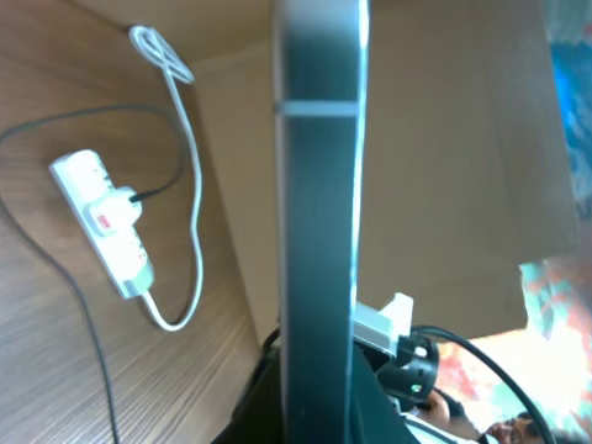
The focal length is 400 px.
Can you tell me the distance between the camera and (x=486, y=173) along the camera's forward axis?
85.0cm

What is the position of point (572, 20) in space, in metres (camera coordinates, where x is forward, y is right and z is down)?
(2.057, 1.511, -1.102)

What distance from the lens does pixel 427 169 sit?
34.12 inches

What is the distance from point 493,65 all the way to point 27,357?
918mm

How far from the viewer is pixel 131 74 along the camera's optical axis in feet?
2.304

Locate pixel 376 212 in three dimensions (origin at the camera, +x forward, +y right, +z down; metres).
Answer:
(0.895, 0.184, -0.021)

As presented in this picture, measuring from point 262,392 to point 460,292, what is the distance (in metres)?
0.926

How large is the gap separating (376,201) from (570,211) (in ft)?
1.401

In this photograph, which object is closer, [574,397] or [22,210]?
[22,210]

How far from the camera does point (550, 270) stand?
221.1 cm

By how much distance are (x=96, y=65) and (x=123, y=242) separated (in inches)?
10.87

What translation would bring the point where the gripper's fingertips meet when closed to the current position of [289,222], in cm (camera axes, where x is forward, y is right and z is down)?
(-4.2, -0.7, -3.4)

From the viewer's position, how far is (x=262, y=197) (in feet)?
3.196

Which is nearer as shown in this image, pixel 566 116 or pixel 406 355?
pixel 406 355

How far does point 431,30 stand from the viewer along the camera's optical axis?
0.821 metres

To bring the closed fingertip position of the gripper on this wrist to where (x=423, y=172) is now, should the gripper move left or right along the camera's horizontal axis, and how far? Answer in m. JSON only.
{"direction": "right", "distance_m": 0.278}

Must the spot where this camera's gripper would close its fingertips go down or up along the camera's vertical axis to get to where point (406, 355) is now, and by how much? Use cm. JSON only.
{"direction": "down", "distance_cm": 7.4}

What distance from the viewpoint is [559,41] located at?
2081 mm

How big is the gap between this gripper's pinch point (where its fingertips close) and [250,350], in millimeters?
902

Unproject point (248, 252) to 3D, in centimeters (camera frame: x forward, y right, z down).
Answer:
(99.8, -11.5, 7.5)

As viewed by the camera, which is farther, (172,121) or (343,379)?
(172,121)

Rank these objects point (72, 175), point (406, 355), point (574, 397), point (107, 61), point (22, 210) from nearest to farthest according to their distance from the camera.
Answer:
point (406, 355), point (22, 210), point (72, 175), point (107, 61), point (574, 397)

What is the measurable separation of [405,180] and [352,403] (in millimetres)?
852

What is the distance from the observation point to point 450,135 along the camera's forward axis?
84.9cm

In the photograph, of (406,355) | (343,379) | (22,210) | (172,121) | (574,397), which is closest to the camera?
(343,379)

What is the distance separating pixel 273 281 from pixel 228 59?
533 mm

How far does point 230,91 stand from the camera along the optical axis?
3.073ft
